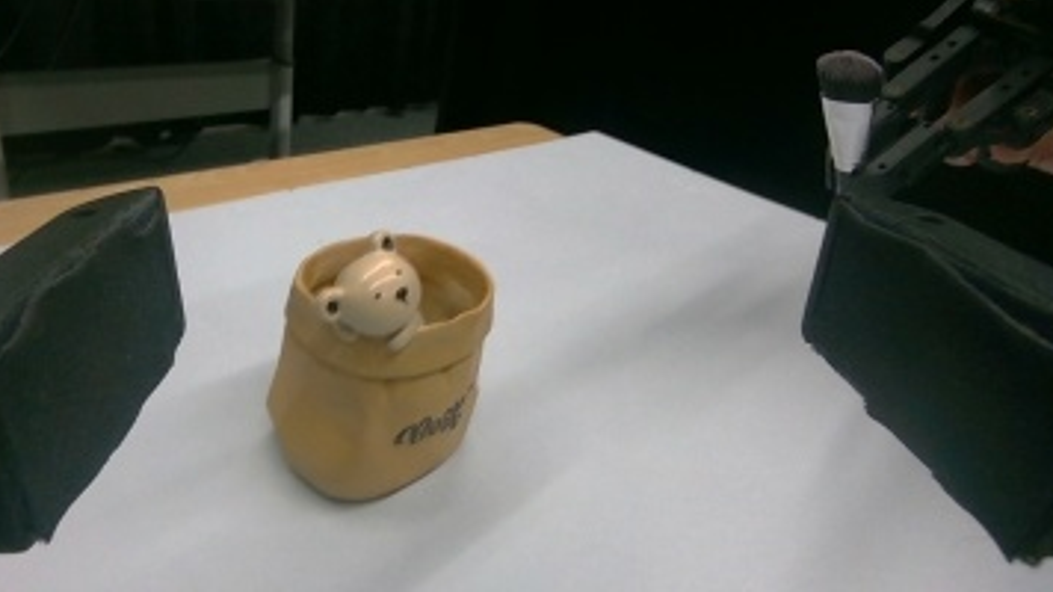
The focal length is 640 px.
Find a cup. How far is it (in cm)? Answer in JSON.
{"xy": [386, 371], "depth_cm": 21.9}
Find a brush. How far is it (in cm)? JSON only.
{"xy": [844, 105], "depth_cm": 24.1}
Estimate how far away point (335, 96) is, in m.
2.633
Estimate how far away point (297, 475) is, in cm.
25.4
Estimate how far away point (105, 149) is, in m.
2.096
